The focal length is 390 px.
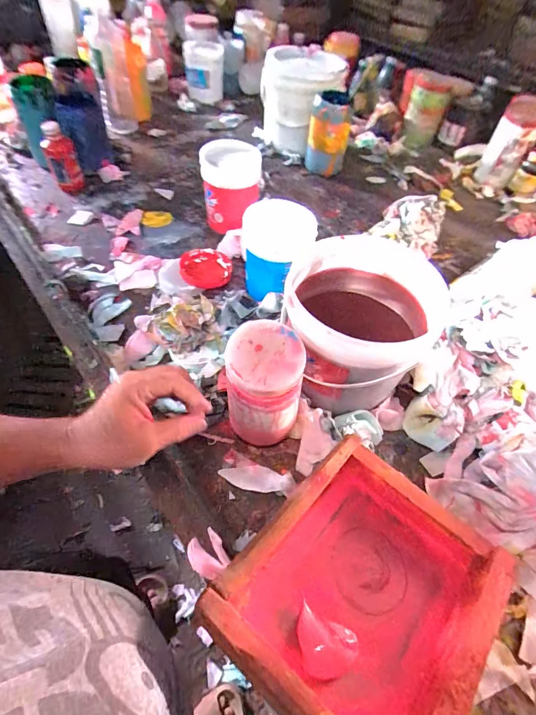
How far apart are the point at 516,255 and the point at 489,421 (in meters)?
0.402

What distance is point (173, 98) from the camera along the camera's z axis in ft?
4.017

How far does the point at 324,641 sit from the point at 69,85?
1110mm

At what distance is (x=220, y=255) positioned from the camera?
753 mm

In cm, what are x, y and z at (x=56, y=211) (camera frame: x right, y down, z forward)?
(-44.6, -30.8, 83.2)

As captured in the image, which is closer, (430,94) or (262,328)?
(262,328)

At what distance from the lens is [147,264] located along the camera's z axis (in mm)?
742

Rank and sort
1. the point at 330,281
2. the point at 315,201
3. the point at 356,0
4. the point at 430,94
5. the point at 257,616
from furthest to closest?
the point at 356,0 > the point at 430,94 > the point at 315,201 > the point at 330,281 > the point at 257,616

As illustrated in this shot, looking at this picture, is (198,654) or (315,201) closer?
(315,201)

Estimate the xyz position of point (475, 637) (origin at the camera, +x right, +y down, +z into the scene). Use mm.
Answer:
(196, 265, 373)

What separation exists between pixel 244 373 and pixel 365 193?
0.714m

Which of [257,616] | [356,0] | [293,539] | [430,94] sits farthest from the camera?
[356,0]

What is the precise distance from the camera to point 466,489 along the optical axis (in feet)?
1.663

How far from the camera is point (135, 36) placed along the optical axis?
1205 mm

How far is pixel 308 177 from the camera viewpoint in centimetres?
97.6

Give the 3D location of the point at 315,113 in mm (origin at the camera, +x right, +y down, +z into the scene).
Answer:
(110, -564, 913)

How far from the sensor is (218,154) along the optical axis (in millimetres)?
752

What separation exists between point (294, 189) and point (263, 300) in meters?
0.410

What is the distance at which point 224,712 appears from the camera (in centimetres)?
103.3

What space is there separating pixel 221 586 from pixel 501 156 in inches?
43.46

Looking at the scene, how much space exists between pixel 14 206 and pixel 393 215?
2.683 feet

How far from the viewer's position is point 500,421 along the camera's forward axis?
53.7 centimetres

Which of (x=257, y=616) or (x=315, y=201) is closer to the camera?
(x=257, y=616)
